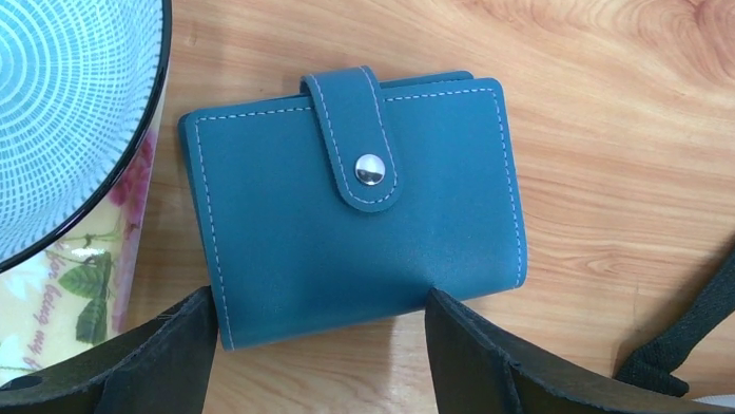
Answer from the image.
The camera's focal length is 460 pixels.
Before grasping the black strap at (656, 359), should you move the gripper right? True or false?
true
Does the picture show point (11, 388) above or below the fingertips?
below
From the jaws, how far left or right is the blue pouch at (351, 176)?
right: 1.0 cm
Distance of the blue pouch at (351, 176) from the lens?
~13.9 cm
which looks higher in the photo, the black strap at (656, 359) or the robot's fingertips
the robot's fingertips
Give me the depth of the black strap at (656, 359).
~17.9 cm
